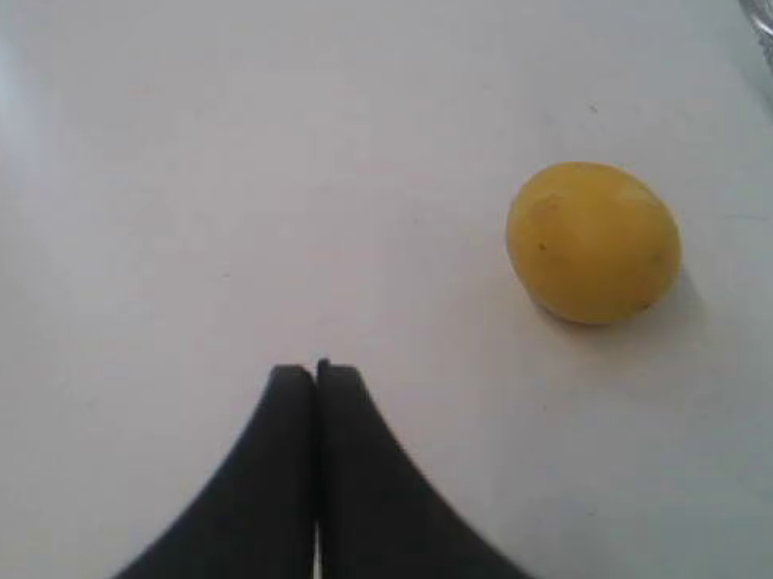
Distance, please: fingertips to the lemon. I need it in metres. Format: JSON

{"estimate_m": 0.172}

